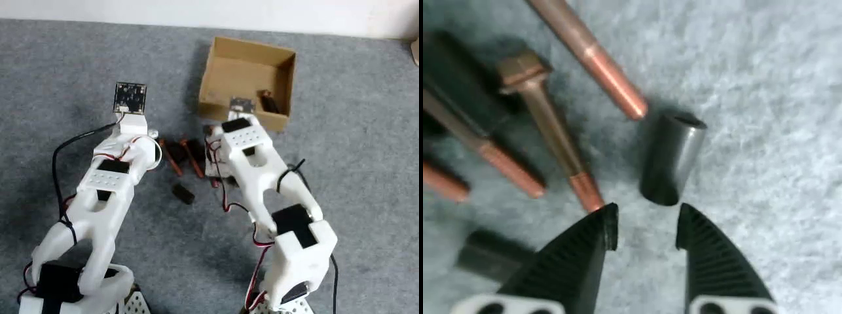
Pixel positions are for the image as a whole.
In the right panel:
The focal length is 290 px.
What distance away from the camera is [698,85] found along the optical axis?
0.11m

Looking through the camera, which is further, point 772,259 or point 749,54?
point 772,259

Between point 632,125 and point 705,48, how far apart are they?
38 mm

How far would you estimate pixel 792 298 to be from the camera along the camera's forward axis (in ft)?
0.50

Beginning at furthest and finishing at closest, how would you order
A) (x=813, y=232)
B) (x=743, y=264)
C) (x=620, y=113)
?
1. (x=813, y=232)
2. (x=620, y=113)
3. (x=743, y=264)

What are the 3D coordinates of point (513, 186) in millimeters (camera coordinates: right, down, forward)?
(-55, 12, 127)

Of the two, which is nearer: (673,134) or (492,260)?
(673,134)

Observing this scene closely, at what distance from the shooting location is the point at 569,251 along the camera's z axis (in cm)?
9.3

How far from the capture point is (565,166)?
0.11 metres

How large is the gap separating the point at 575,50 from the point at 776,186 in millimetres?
96

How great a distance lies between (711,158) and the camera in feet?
0.39

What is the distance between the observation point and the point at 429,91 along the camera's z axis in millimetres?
97

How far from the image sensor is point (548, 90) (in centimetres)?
10.8

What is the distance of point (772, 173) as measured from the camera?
122 millimetres

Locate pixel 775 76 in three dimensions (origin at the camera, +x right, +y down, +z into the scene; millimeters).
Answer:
(48, -29, 105)

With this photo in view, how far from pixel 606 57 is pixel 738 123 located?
55 mm

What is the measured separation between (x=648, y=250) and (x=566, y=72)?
0.09 m
